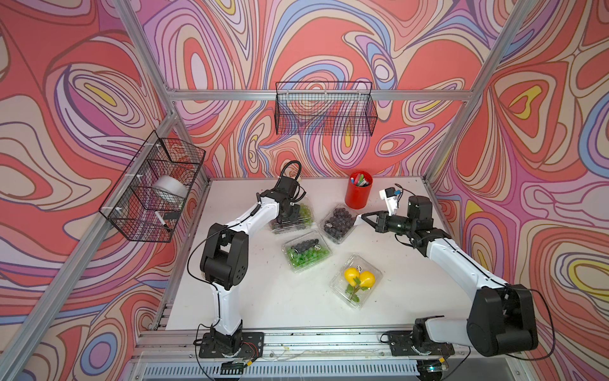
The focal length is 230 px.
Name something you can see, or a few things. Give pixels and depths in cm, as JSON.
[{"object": "red plastic cup", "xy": [359, 186], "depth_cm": 104.7}, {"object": "white tape roll in basket", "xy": [171, 185], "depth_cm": 75.4}]
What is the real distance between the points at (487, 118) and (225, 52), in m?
0.974
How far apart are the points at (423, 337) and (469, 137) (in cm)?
79.8
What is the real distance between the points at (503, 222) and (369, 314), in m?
0.554
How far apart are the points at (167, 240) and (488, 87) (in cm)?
122.6
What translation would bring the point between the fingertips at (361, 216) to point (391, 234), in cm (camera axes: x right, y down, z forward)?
8.3, 5.6, -6.7
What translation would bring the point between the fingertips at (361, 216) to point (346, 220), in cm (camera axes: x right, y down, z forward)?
-2.6, 2.9, 16.3
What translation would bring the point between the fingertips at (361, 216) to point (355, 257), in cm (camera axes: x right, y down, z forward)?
-0.8, 16.2, 6.3
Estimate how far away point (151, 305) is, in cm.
83.7
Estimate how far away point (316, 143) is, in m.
1.110
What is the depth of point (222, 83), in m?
0.896
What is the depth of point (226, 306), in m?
0.580
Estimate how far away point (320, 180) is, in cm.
124.1
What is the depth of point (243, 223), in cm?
56.0
